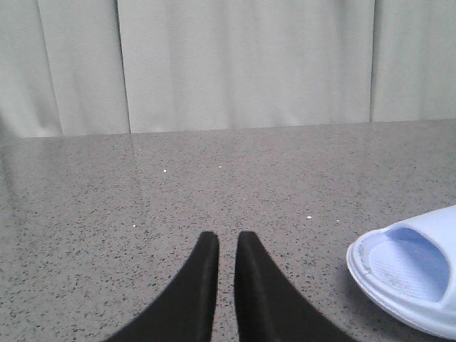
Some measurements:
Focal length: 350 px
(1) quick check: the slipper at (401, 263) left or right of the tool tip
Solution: right
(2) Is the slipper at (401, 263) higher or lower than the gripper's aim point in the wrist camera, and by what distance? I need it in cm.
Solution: 8.1 down
